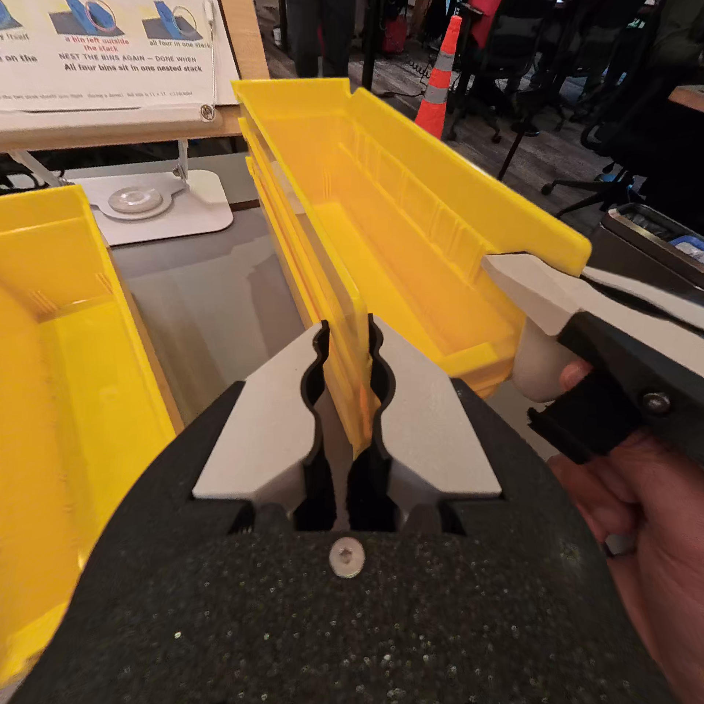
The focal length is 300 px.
Who is nearer to the camera, pixel (74, 29) or the dark container at (647, 236)? Answer: Pixel (74, 29).
Depth estimate for the separate yellow bin at (57, 343), please. Answer: ~27.0 cm.
Is pixel (370, 72) located more distant from the camera compared to pixel (432, 426)? (yes/no) Answer: Yes.
Along the viewing direction, how far away is pixel (496, 376)? Answer: ~17.0 cm.
What's the 3D distance the separate yellow bin at (57, 343) to the dark container at (647, 236)? Answer: ~151.4 cm.
If you stretched a string from pixel (496, 376) straight to pixel (370, 72), how long would it be? Answer: ~299.1 cm.
How much distance separates the camera from pixel (563, 97)? Answer: ~319.0 cm.
dist pixel (563, 97) to pixel (133, 183)? Answer: ~455.0 cm.
